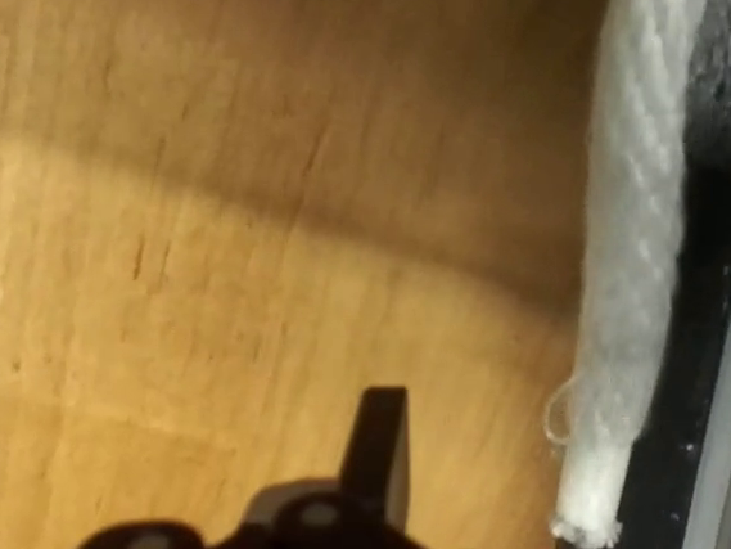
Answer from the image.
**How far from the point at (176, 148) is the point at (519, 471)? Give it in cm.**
13.1 cm.

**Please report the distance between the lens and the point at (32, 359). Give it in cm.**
26.7 cm.

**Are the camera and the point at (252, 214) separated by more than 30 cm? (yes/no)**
No.

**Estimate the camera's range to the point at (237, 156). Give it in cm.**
24.0 cm.

